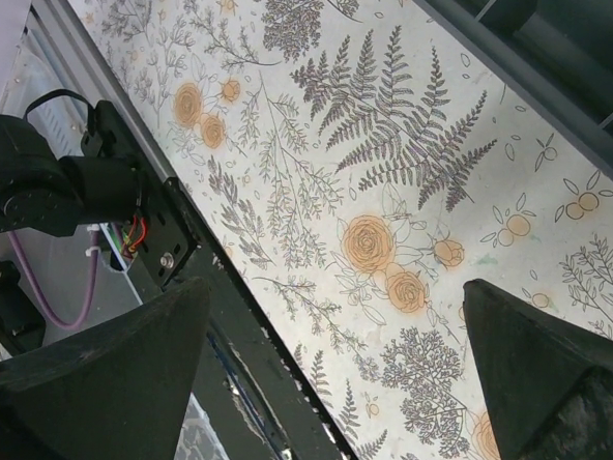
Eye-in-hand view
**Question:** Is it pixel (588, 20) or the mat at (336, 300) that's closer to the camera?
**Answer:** It's pixel (588, 20).

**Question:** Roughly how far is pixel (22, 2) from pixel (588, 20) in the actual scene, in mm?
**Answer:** roughly 646 mm

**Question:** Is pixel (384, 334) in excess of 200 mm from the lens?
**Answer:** yes

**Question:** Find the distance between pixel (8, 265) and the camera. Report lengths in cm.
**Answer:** 64.3 cm, roughly.

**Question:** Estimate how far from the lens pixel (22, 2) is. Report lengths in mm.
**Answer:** Its depth is about 565 mm.

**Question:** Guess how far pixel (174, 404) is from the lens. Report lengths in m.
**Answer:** Close to 0.122 m.

